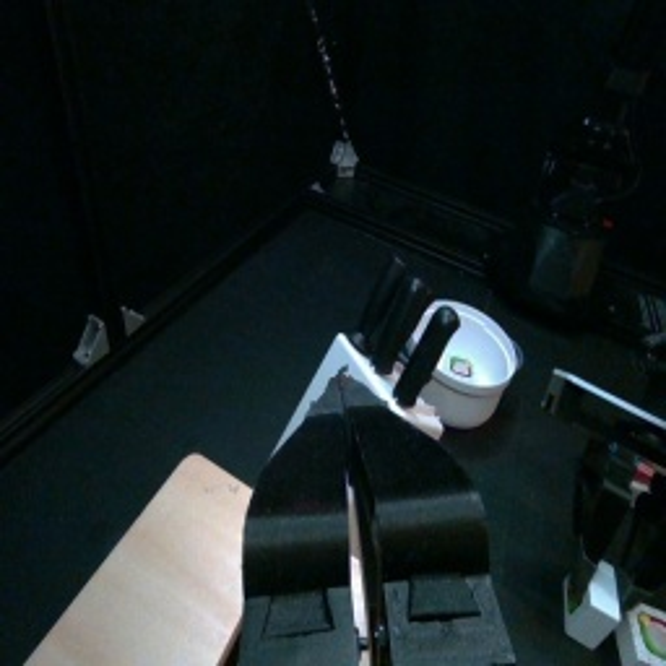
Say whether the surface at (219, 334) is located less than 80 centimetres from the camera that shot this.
yes
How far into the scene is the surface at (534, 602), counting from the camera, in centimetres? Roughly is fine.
36 centimetres
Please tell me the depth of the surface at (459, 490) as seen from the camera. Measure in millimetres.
63 millimetres
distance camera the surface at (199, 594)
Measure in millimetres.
277 millimetres
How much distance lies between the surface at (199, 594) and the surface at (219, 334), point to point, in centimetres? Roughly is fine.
31 centimetres
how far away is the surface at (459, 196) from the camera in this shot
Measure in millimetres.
901 millimetres
